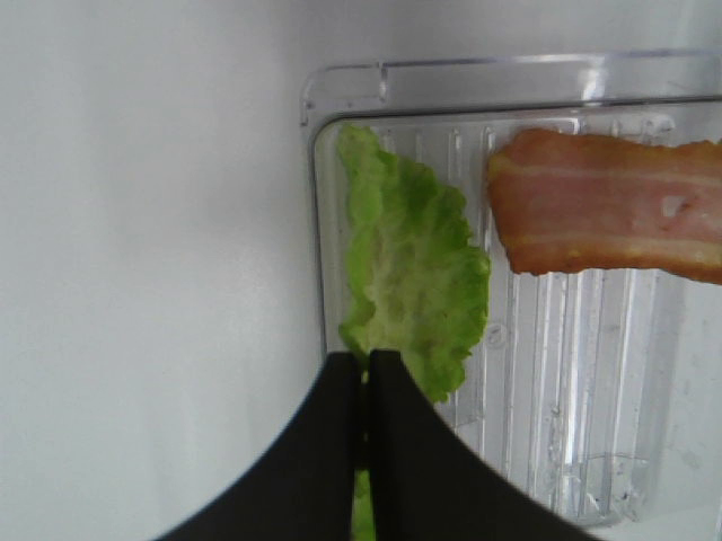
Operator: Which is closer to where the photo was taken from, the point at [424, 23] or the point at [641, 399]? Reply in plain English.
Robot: It looks like the point at [424, 23] is nearer.
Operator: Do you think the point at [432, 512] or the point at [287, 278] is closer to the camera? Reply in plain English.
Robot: That would be the point at [432, 512].
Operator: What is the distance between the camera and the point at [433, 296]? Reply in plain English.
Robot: That's 7.5 inches.
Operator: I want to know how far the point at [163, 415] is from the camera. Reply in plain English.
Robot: Roughly 8.2 inches from the viewpoint.
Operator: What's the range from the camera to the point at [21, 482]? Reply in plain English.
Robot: That's 8.2 inches.
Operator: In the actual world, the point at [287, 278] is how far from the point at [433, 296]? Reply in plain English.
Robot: Looks like 2.1 inches.
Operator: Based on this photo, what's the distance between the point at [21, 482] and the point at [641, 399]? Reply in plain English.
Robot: I'd say 9.4 inches.
